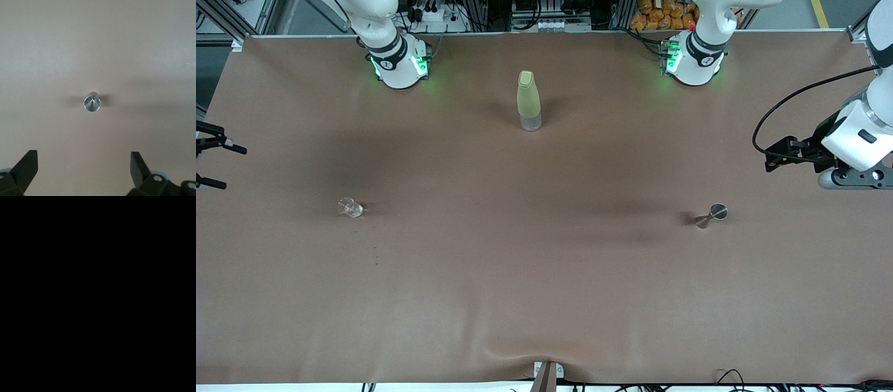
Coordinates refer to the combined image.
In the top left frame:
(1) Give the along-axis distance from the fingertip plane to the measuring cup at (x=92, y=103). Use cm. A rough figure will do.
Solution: 31 centimetres.
